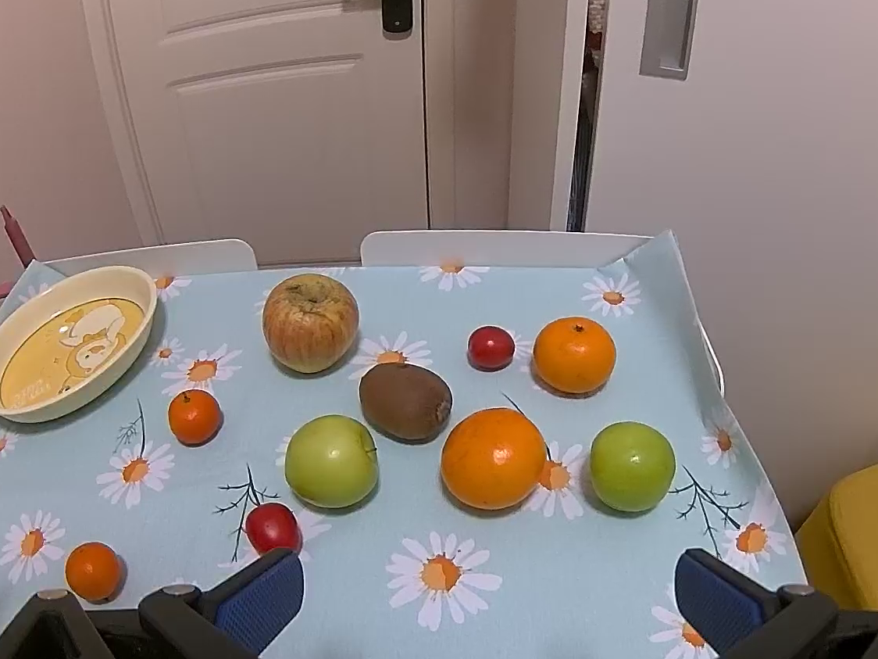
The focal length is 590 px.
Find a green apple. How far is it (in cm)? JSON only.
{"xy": [330, 455], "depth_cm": 31.4}
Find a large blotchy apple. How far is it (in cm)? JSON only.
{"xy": [309, 310], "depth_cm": 38.5}
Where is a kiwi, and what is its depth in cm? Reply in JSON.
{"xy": [405, 402], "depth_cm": 36.2}
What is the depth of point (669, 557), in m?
0.322
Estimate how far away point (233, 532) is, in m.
0.327
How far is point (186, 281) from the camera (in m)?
0.509
